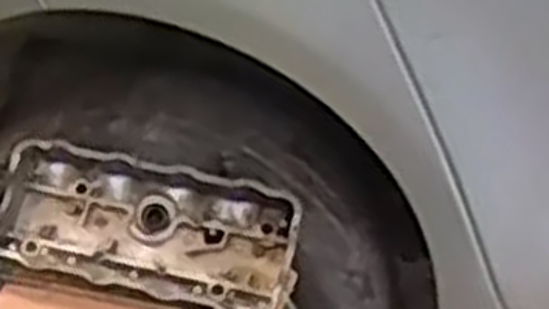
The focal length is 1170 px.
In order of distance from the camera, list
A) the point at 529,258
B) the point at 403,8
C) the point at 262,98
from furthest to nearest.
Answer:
the point at 262,98 > the point at 529,258 > the point at 403,8

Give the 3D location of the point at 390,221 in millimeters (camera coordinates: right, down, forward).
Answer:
(143, 84, 1481)

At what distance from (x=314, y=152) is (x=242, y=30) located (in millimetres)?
319

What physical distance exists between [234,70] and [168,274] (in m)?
0.256

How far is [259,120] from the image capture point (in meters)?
1.397

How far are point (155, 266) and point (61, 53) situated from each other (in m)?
0.368

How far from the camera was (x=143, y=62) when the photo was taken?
1411mm

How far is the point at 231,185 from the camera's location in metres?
1.221

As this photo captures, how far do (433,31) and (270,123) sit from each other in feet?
1.130

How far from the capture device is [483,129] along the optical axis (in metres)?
1.148

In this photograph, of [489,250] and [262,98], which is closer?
[489,250]

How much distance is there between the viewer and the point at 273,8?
1107mm

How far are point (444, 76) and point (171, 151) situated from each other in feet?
0.991

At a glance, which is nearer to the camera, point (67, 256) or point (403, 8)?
point (403, 8)

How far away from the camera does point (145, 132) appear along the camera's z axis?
4.158 feet

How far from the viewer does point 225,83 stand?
136.8cm

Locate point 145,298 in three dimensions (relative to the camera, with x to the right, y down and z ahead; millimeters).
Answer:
(-132, 147, 1183)

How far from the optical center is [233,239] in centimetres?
123.1

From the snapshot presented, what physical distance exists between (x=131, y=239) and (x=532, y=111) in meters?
0.429

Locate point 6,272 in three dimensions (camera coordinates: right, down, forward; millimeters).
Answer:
(-286, 126, 1226)

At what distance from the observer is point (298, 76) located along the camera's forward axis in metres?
1.135

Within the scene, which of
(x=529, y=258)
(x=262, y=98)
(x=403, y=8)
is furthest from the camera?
(x=262, y=98)
